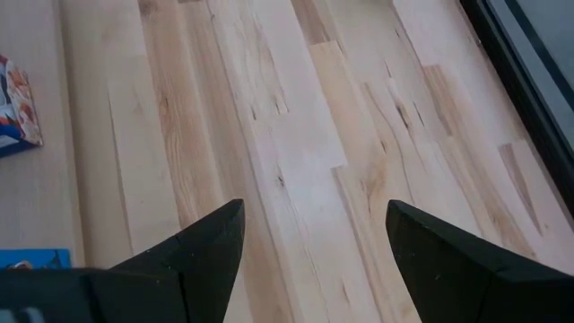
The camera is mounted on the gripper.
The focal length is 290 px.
The straight-line distance between the gripper tips and the blue box at (17, 107) is 9.8 inches.
